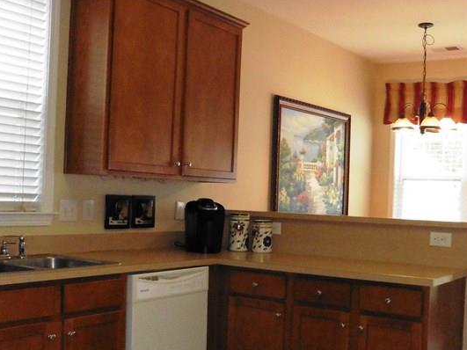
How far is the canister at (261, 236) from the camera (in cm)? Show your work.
Edge pixels: (262, 218), (260, 253)
Real size ≈ 22.3 cm
Size in pixels = √((262 - 260)² + (253 - 218)²) = 35 px
Focal length ≈ 620 px
Distance = focal length × real size / size in pixels = 620 × 22.3 / 35 = 395.0 cm
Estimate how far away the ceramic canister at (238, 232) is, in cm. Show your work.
Edge pixels: (239, 212), (237, 252)
Real size ≈ 25.6 cm
Size in pixels = √((239 - 237)² + (252 - 212)²) = 40 px
Distance = focal length × real size / size in pixels = 620 × 25.6 / 40 = 396.8 cm
